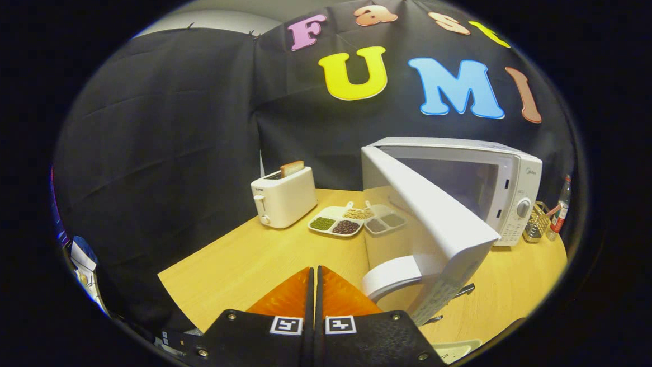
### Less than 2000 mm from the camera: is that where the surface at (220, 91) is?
Yes.

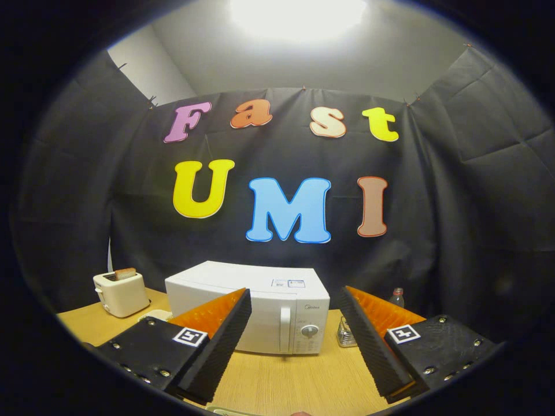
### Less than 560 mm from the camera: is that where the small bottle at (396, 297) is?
Yes.

